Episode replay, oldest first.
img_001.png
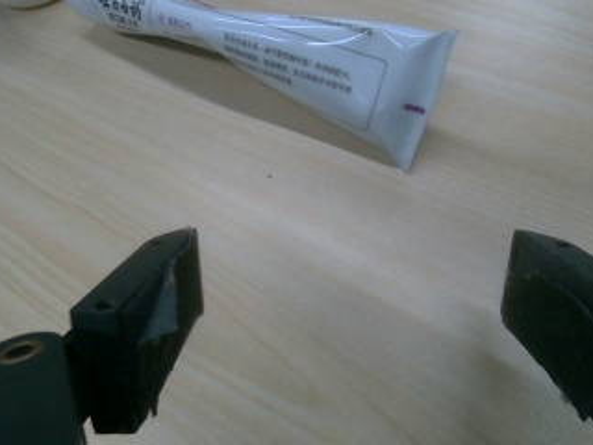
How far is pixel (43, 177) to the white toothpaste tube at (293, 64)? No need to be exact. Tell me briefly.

About 12 cm apart.

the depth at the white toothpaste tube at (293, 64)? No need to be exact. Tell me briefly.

Depth: 14 cm.

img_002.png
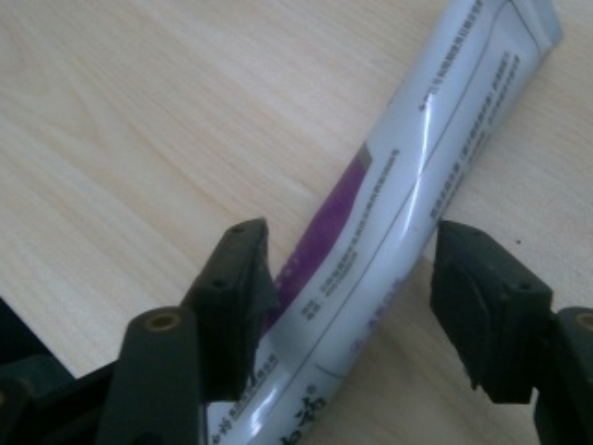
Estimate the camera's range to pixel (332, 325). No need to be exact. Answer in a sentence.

I'd estimate 11 cm.

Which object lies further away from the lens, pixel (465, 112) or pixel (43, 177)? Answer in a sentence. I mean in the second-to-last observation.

The more distant is pixel (43, 177).

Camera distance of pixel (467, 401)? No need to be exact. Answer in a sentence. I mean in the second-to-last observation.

Its depth is about 11 cm.

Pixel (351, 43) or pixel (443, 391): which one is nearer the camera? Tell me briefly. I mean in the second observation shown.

Closer: pixel (443, 391)

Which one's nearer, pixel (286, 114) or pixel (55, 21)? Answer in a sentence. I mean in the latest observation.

That's pixel (286, 114).

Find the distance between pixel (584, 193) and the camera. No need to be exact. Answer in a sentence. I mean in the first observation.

It's roughly 13 cm from the lens.

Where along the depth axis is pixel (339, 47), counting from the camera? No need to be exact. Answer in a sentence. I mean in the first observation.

Its depth is about 14 cm.

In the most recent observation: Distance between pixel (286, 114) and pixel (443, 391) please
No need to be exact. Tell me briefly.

Roughly 10 cm.

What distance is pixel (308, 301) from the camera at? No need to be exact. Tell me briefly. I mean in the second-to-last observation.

Approximately 13 cm.

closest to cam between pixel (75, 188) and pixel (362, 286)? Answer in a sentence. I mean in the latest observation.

Pixel (362, 286) is in front.

